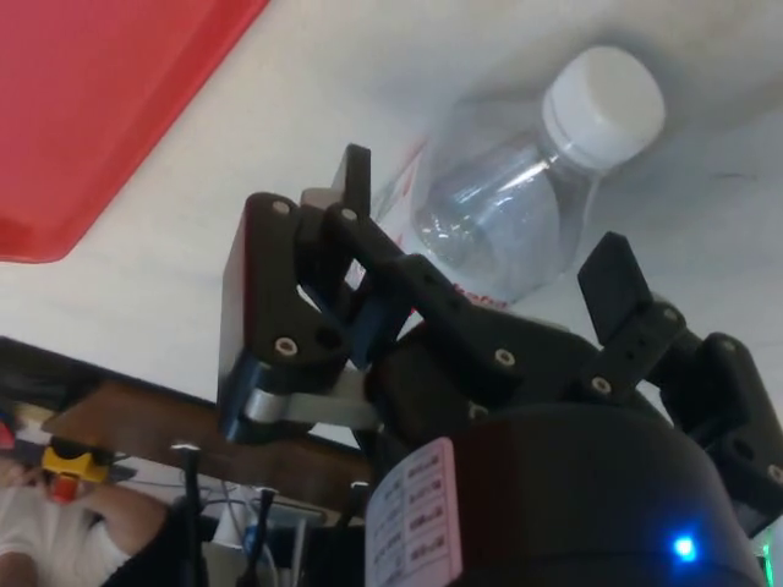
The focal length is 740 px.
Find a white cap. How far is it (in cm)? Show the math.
Location: (606, 104)
Edges: (562, 150), (645, 67)
Span in pixels = sqrt((645 - 562)**2 + (150 - 67)**2) = 117 px
Real span ~ 3.4 cm
Depth = focal length * real span / span in pixels = 740 * 3.4 / 117 = 21.5 cm
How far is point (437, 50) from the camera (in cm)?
24.9
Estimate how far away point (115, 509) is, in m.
1.67
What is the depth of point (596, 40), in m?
0.23
